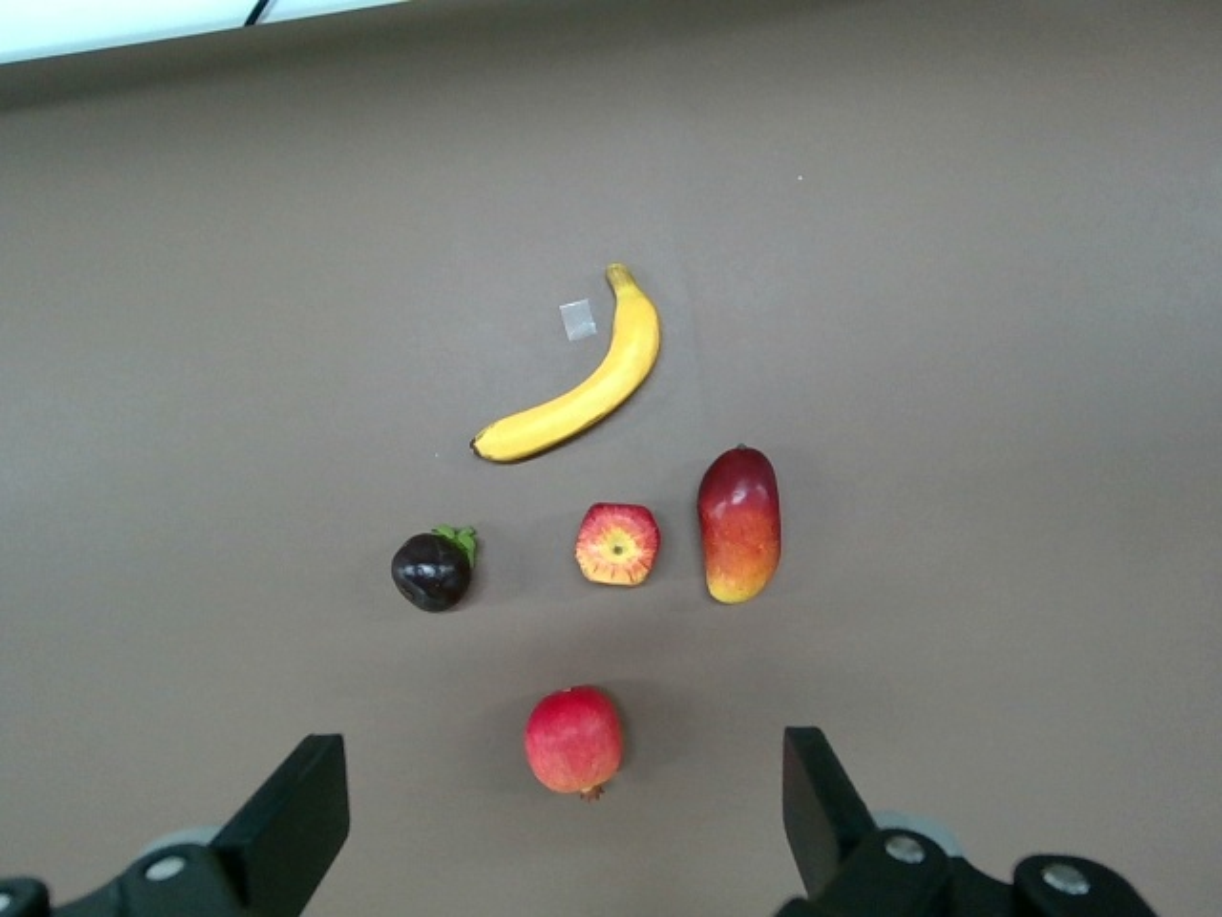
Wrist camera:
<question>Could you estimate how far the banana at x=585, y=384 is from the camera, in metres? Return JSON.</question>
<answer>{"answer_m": 0.579}</answer>
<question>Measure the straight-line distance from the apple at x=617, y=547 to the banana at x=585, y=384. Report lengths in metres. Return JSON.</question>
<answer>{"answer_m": 0.129}</answer>
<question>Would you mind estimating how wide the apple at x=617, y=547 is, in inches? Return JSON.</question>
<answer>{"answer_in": 2.4}</answer>
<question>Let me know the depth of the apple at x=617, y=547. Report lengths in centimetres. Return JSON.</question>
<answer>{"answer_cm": 55.7}</answer>
